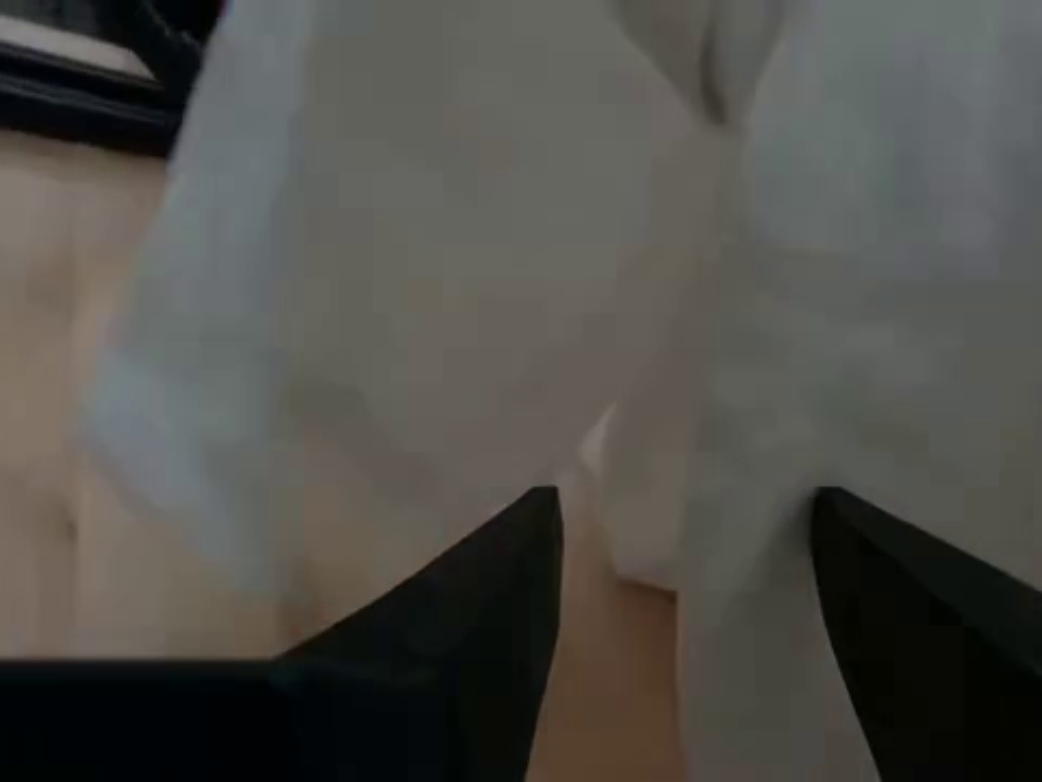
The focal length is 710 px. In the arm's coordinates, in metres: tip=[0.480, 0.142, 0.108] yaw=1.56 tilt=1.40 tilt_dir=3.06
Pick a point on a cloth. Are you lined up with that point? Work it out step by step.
Cloth: pixel (884, 231)
Spot straight below the gripper: (686, 513)
Gap right in the image ≈ 0.009 m
Gap up in the image ≈ 0.010 m
Image right, in the arm's axes = (cos(yaw), sin(yaw)) = (cos(1.56), sin(1.56)) = (0.011, 1.000)
Image up, in the arm's axes = (-sin(yaw), cos(yaw)) = (-1.000, 0.011)
Move = gap right * image right + gap up * image up = 0.009 * (0.011, 1.000) + 0.010 * (-1.000, 0.011) = (-0.010, 0.009) m
New position = tip + move = (0.480, 0.142) + (-0.010, 0.009) = (0.470, 0.151) m
Length of the move = sqrt((-0.010)^2 + 0.009^2) = 0.013 m
Lined up (within 0.02 m)? 0.013 < 0.02, so yes
